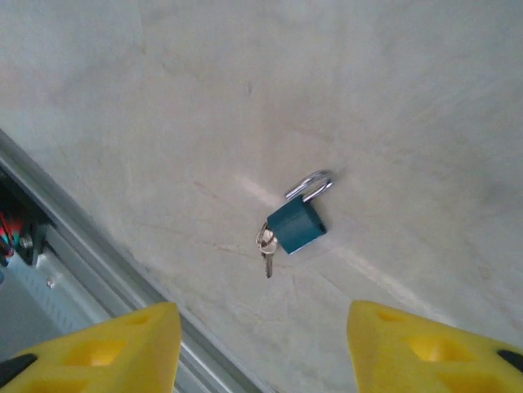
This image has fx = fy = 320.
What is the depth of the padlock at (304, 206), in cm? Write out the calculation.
True span ≈ 3.1 cm
Edge pixels: (292, 188), (322, 234)
Span in pixels = sqrt((322 - 292)^2 + (234 - 188)^2) = 55 px
Depth = focal length * true span / span in pixels = 320 * 3.1 / 55 = 18.0 cm
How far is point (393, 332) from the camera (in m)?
0.070
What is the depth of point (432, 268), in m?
0.149
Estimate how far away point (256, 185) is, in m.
0.190
